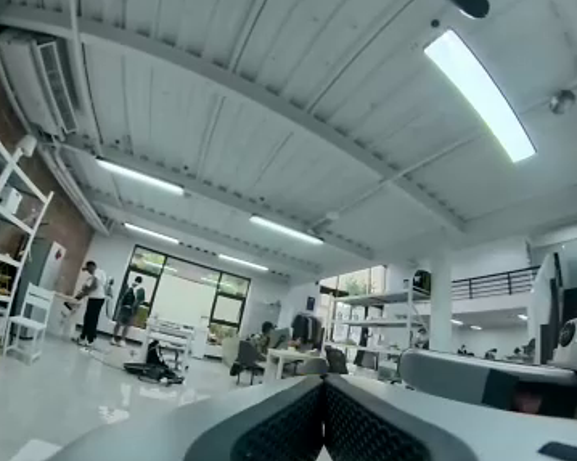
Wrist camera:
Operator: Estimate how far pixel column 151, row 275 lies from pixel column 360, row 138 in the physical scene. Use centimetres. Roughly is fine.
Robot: About 557 centimetres.
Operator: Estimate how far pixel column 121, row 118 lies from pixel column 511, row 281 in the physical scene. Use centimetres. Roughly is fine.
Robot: About 1046 centimetres.
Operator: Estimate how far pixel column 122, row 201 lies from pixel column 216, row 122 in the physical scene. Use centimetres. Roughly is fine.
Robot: About 355 centimetres.
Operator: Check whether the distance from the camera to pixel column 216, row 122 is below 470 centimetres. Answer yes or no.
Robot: Yes.
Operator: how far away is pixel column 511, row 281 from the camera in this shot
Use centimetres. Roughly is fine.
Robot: About 597 centimetres.
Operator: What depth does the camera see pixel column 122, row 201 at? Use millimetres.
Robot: About 4752 millimetres.
